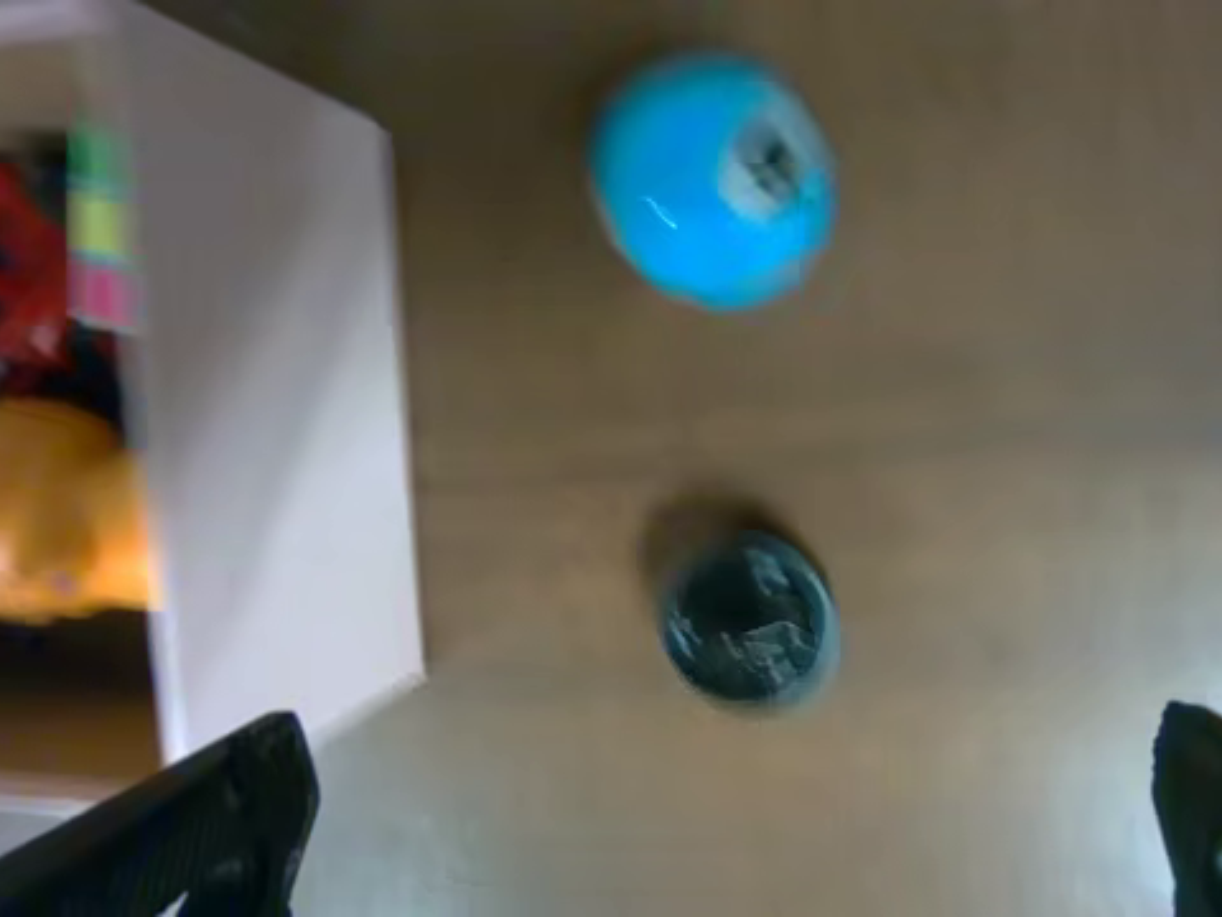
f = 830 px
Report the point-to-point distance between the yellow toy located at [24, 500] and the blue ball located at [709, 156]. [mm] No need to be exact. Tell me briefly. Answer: Around 222 mm, point to point.
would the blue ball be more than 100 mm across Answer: no
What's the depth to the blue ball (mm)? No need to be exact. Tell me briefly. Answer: Its depth is about 194 mm.
